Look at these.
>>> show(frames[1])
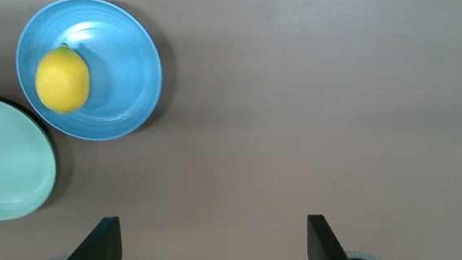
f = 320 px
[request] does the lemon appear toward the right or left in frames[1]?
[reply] left
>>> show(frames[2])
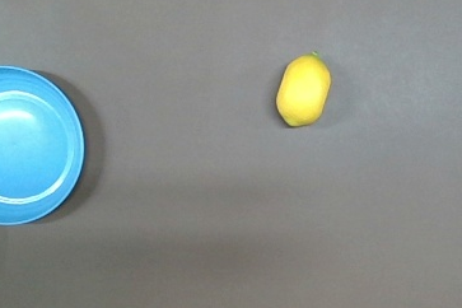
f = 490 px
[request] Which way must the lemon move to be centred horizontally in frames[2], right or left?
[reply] left
